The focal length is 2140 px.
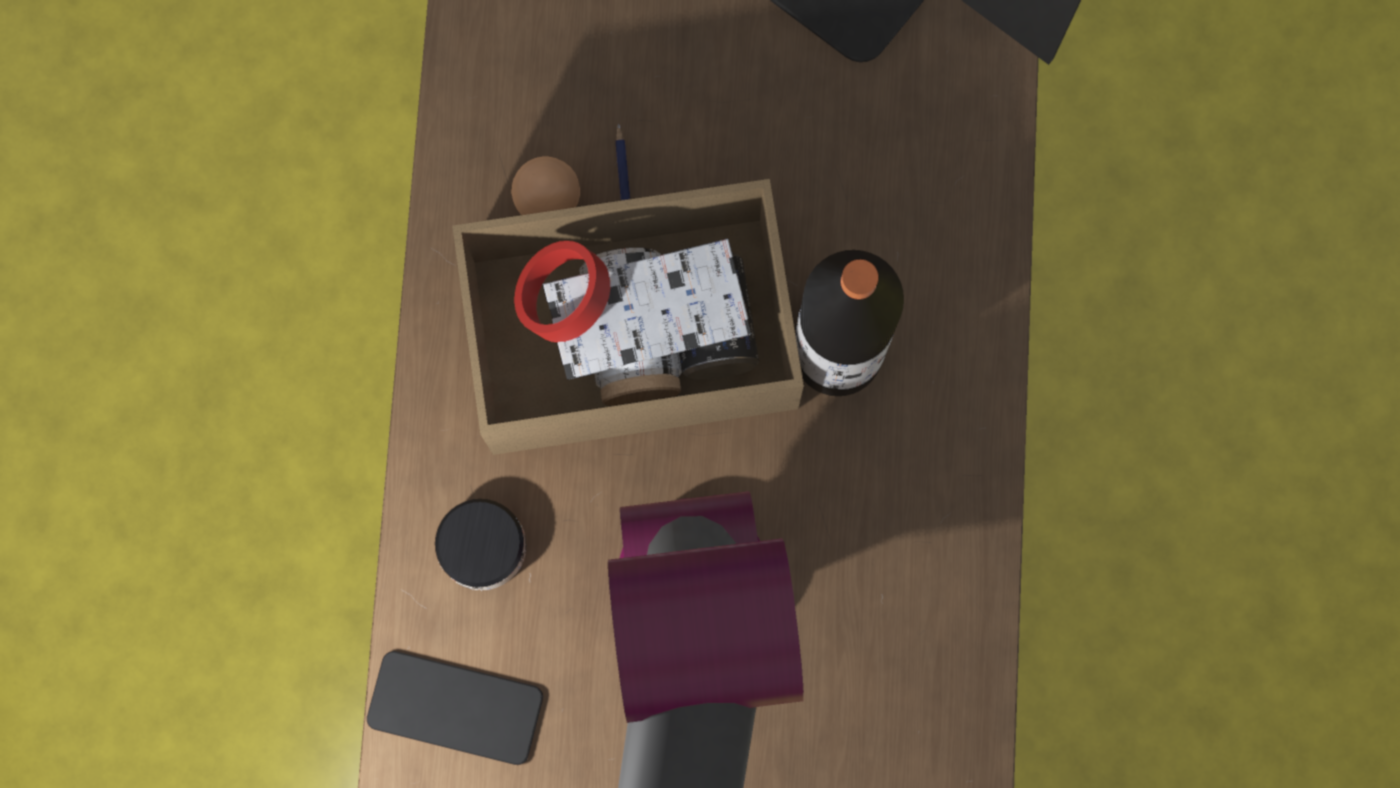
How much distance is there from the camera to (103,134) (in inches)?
120.86

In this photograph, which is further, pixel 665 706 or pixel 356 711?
pixel 356 711

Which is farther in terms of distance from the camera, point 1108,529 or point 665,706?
point 1108,529

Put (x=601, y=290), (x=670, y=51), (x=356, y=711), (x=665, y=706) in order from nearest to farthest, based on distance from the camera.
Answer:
(x=665, y=706), (x=601, y=290), (x=670, y=51), (x=356, y=711)

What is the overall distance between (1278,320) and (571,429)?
4.527 feet

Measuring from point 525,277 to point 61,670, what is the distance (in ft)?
4.138

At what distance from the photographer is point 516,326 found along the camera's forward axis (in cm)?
210.1

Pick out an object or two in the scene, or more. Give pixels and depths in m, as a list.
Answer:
- pen [622, 166]: 2.124 m
- phone [455, 708]: 2.028 m

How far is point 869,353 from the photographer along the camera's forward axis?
74.88 inches

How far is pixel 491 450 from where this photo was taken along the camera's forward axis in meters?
2.055

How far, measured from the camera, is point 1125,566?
2.951 metres

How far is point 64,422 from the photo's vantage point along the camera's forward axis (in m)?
2.993

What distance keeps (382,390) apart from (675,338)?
1089 mm

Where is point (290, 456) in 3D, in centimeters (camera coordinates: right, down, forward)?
(-57.1, 8.7, 298.3)

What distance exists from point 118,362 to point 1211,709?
5.215 ft

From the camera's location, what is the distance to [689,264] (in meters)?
1.998

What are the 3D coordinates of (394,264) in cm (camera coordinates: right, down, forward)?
(-43.3, -18.4, 303.3)

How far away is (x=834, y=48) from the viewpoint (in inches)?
84.73
